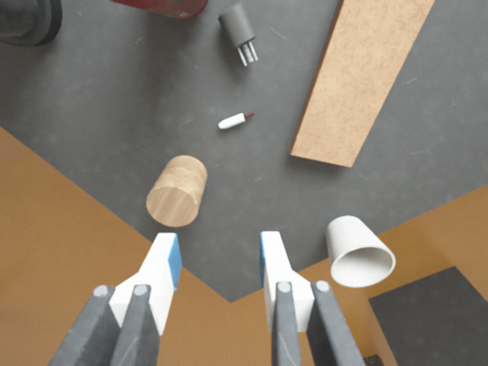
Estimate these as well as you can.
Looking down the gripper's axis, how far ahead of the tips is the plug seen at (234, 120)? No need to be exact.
About 204 millimeters
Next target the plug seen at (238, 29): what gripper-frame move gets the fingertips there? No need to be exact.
Right 12 millimeters, up 104 millimeters and forward 185 millimeters
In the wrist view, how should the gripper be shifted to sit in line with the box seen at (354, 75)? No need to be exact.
Right 137 millimeters and up 62 millimeters
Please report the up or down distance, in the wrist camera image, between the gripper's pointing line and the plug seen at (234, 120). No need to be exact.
Up 9 millimeters
